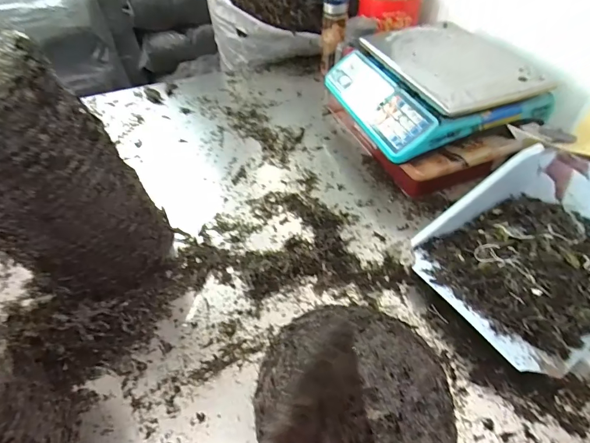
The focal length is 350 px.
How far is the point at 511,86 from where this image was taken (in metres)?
0.592

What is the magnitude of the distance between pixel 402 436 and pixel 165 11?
1.674 m

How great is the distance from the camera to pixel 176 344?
49.6 centimetres

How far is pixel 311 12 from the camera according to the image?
0.974m

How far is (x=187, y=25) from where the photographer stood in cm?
157.6

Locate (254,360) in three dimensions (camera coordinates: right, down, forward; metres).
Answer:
(-0.054, 0.187, 0.477)

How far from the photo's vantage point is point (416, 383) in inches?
15.64

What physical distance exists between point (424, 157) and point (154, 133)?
60.7 centimetres

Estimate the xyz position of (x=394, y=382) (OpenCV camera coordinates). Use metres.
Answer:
(0.111, 0.179, 0.397)

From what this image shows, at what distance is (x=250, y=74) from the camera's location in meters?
1.012

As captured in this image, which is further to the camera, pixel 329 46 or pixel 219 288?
pixel 329 46

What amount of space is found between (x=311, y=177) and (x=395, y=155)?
7.06 inches

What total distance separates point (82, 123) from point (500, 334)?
22.94 inches

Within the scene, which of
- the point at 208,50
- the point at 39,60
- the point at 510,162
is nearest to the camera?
the point at 39,60

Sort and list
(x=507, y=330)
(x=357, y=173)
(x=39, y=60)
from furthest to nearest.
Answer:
(x=357, y=173)
(x=507, y=330)
(x=39, y=60)

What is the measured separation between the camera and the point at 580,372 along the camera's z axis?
0.441 metres

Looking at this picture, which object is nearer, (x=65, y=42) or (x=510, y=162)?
(x=510, y=162)

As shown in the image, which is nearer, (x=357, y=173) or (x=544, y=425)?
(x=544, y=425)

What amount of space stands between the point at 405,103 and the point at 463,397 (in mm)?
474

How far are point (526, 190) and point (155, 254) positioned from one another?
0.585m

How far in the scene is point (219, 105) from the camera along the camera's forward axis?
0.904 m

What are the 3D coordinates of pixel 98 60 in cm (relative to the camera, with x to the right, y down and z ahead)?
(-74.2, -60.9, 133.9)

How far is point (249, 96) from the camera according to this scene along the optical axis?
92.7 cm
